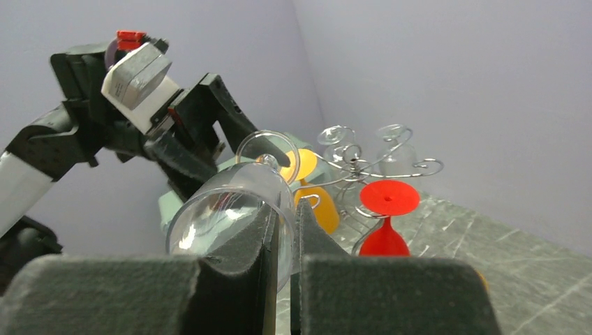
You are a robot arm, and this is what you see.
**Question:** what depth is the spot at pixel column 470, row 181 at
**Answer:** Maybe 73.3 centimeters.

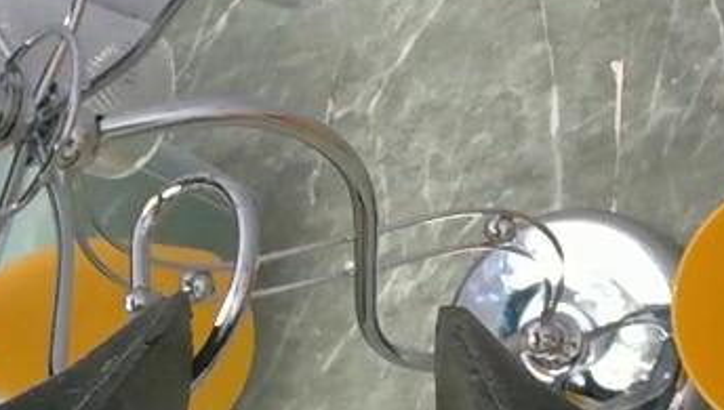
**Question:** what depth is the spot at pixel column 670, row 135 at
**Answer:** Maybe 48.1 centimeters.

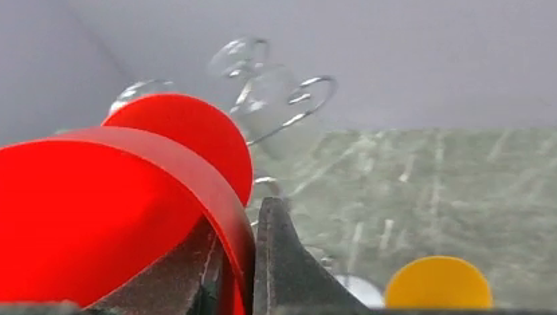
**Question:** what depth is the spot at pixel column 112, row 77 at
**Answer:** Maybe 104.8 centimeters.

